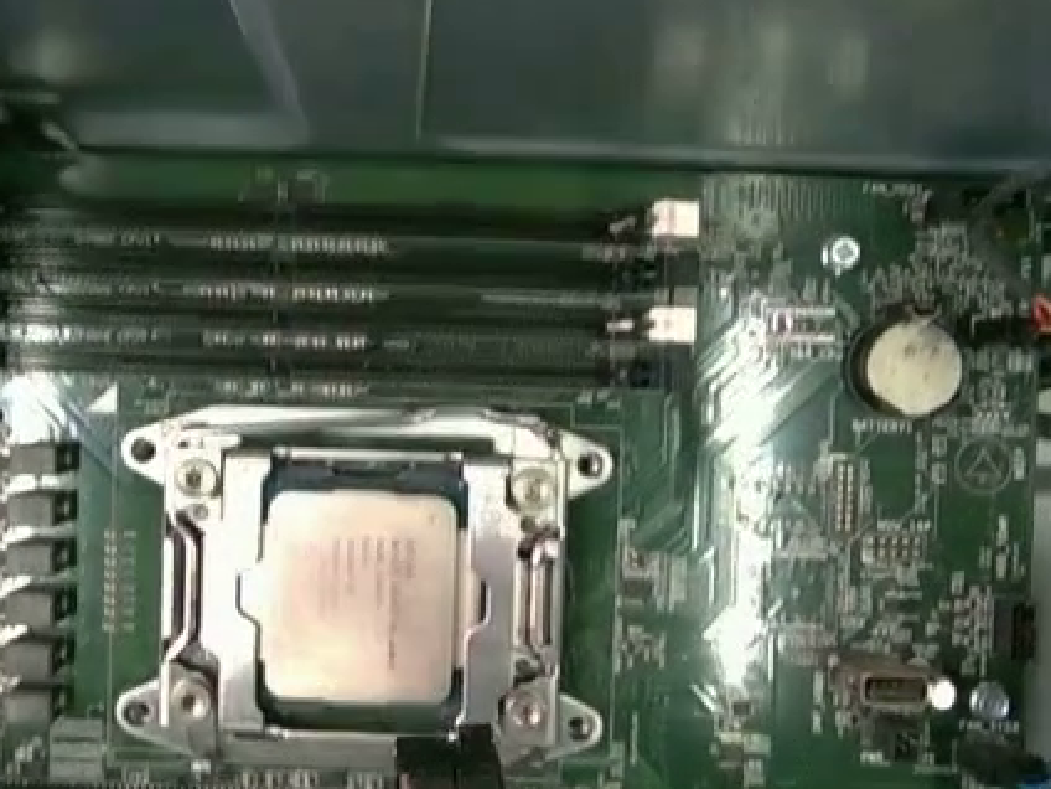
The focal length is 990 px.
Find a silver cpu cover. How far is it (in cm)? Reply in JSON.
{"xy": [365, 557], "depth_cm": 20.0}
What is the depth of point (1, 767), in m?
0.209
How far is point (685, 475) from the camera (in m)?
0.209
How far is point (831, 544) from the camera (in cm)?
20.9
